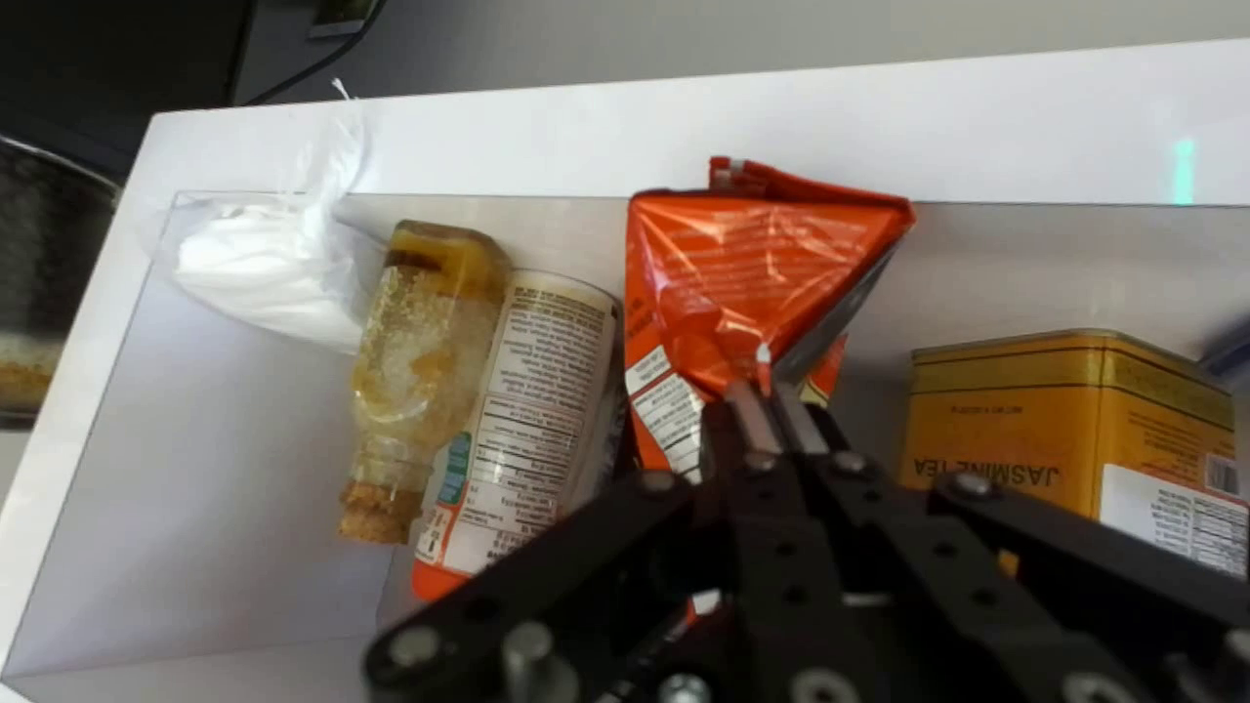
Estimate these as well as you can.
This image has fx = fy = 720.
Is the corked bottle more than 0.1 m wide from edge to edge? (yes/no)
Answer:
No.
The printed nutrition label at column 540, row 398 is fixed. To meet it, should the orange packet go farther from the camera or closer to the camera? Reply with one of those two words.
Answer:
Farther.
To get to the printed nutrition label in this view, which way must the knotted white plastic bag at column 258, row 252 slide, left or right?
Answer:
Right.
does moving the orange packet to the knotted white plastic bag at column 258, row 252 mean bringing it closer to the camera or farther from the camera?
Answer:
Farther.
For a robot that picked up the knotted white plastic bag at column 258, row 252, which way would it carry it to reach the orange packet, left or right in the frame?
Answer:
Right.
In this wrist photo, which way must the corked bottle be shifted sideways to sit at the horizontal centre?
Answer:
Right.
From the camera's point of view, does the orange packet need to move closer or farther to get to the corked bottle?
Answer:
Farther.
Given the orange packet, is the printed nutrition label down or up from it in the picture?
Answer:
Down.
